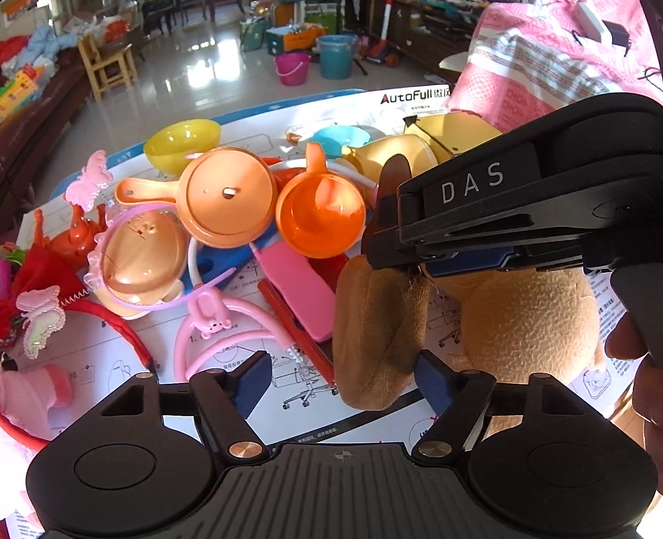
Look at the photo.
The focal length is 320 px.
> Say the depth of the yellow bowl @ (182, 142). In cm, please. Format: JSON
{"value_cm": 35.9}
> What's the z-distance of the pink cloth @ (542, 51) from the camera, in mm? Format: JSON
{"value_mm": 265}
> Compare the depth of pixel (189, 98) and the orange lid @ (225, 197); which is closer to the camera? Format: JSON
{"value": "orange lid @ (225, 197)"}
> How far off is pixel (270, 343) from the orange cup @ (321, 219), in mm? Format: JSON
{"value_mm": 104}
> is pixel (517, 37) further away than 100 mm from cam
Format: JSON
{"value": true}
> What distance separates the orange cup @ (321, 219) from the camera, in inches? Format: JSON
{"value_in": 9.8}
